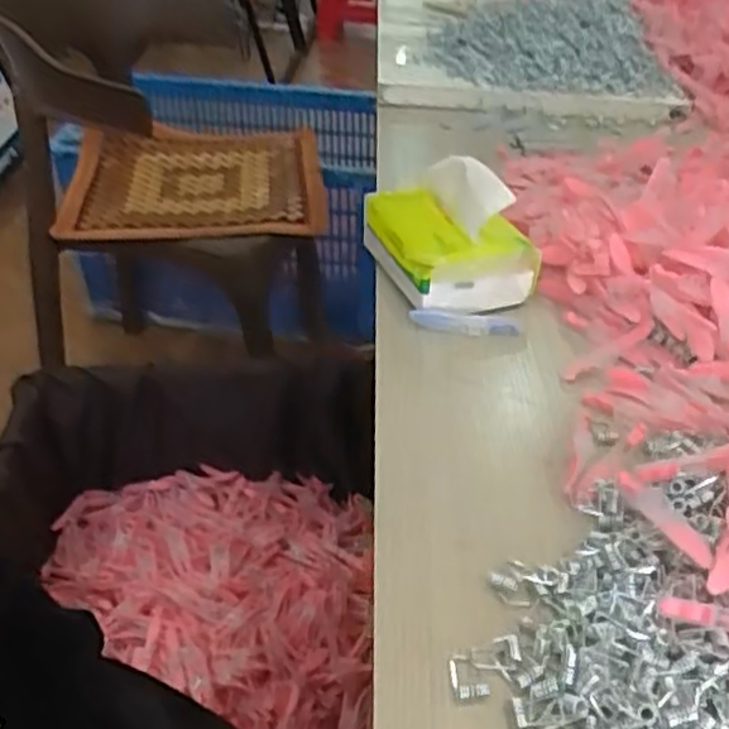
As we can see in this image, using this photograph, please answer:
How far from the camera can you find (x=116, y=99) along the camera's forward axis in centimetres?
121.2

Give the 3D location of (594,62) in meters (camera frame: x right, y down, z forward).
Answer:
(0.258, -0.336, 0.932)

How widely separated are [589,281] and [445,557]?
26.2cm

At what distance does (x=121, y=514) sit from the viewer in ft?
3.85

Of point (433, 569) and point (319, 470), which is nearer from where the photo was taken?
point (433, 569)

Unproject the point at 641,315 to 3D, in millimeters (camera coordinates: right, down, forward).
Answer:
(194, -35, 567)

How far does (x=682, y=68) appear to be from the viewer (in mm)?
943

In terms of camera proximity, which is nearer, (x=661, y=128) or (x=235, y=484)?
(x=661, y=128)

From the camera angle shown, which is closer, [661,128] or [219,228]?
[661,128]

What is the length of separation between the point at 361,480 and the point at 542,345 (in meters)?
0.67

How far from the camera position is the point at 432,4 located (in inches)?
47.79

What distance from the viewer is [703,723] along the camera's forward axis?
1.051 feet

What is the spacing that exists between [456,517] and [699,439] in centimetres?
15.1

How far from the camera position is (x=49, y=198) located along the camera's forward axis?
1353 mm

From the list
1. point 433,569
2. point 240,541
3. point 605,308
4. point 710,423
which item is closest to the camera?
point 433,569

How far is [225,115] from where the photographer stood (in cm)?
205.3

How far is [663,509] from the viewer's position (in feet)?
1.35

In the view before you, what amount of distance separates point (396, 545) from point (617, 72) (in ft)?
2.29

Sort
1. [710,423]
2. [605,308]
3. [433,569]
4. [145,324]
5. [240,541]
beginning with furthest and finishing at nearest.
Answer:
[145,324], [240,541], [605,308], [710,423], [433,569]

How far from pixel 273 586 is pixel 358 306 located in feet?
2.57

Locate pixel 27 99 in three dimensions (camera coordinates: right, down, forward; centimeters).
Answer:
(-50.2, -39.6, 136.6)

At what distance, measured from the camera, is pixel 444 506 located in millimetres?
454

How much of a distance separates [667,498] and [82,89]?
107.8 cm
